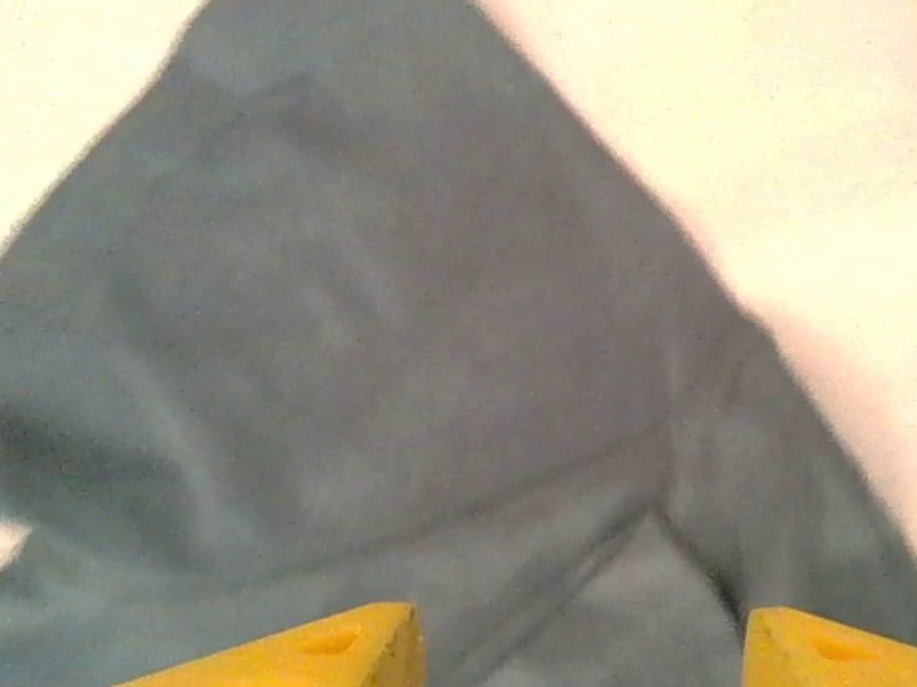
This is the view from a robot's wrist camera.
[INFO] fingertips to the grey cloth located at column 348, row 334 along approach axis (cm): 14.2
[INFO] the grey cloth side relative to gripper (left/right): left
